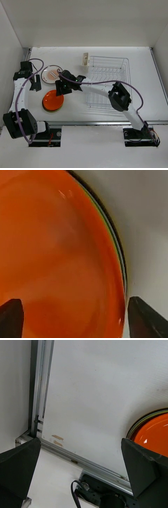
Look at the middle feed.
How far does the plate @ (x=32, y=264) sit from pixel (x=138, y=336) in mm? Format: JSON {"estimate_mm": 110}
What depth does the camera see pixel (x=60, y=195) at in mm? Format: JSON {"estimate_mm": 178}
Looking at this photo, what's the depth of the plate @ (x=32, y=264) in mm? Format: JSON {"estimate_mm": 213}
